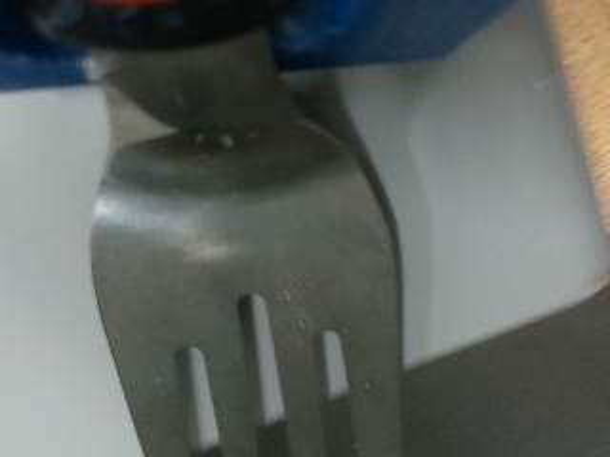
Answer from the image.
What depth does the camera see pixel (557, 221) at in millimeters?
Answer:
94mm
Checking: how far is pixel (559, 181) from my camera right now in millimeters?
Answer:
91mm
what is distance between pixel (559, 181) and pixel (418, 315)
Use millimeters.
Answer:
31mm
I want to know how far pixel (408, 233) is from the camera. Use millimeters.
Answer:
92mm
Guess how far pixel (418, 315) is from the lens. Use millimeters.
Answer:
98mm
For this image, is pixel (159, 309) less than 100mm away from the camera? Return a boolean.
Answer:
True
